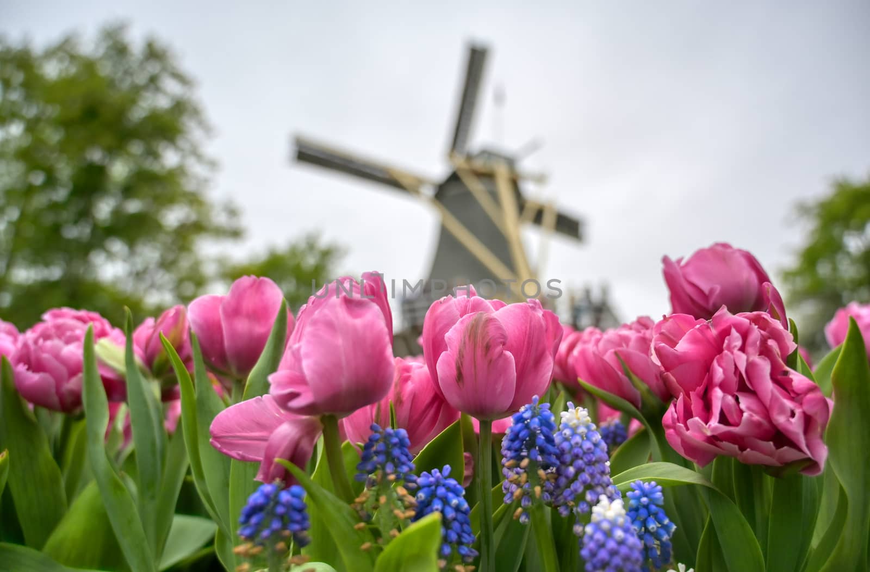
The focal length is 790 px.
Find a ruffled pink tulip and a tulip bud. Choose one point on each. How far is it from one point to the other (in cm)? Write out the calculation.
Ruffled pink tulip: at (739, 393), depth ≈ 36.3 cm
Tulip bud: at (339, 351), depth ≈ 32.4 cm
Difference in the image plane ≈ 18.1 cm
Depth difference = 36.3 - 32.4 = 3.9 cm
Straight-line distance = sqrt(difference in the image plane^2 + depth difference^2) = sqrt(18.1^2 + 3.9^2) = 18.5 cm
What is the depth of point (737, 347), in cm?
37.0
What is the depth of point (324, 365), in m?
0.321
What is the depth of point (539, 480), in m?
0.339
